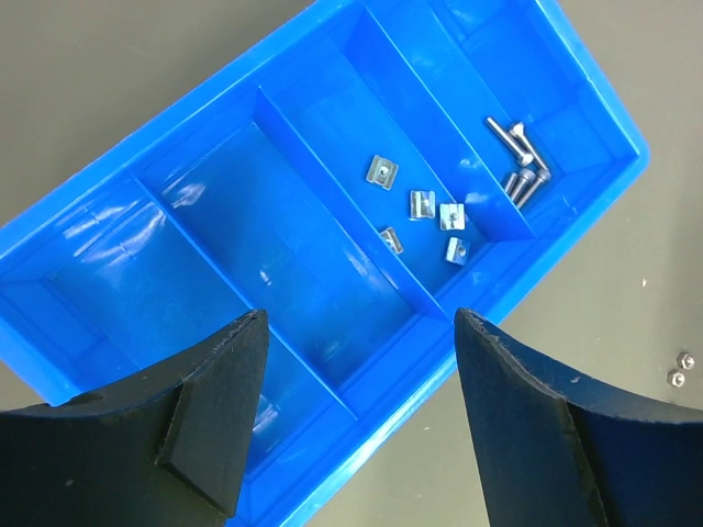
Input: Moving the hexagonal nut at column 677, row 379 which way, right or left, would make it more off-centre in the picture?
Output: right
Input: To shift the view from the hexagonal nut at column 677, row 379 toward the small square nut at column 453, row 220, should the camera pan right or left?
Output: left
